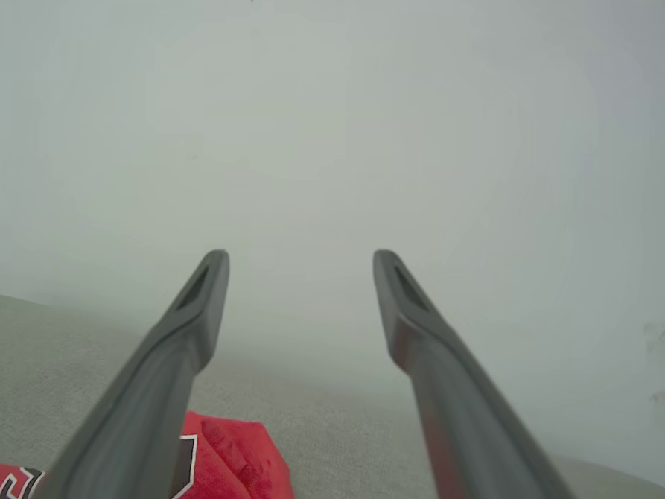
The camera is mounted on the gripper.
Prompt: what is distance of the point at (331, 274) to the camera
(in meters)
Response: about 0.590 m

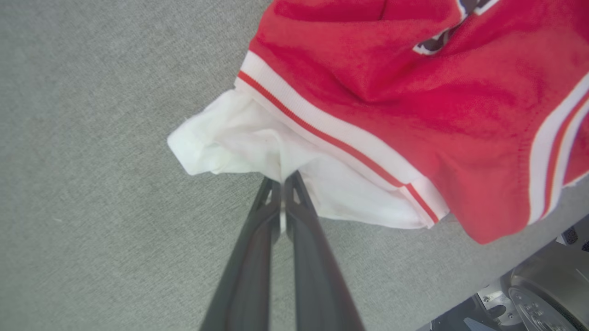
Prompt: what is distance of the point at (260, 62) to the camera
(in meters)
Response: about 0.114 m

